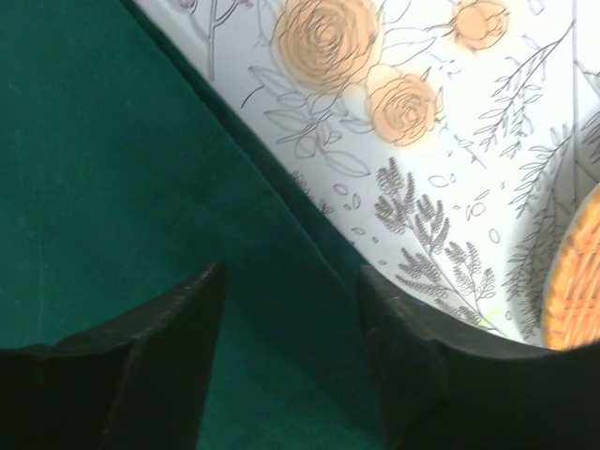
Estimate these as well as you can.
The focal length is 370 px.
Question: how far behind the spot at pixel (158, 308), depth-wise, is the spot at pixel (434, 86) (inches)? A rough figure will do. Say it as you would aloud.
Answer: Two inches.

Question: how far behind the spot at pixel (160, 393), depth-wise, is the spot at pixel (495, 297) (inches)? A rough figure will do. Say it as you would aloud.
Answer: Four inches.

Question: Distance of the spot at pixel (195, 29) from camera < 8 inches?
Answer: Yes.

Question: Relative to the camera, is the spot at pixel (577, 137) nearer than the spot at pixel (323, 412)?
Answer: Yes.

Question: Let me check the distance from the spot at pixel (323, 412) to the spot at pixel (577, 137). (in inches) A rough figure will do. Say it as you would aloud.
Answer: Seven inches.

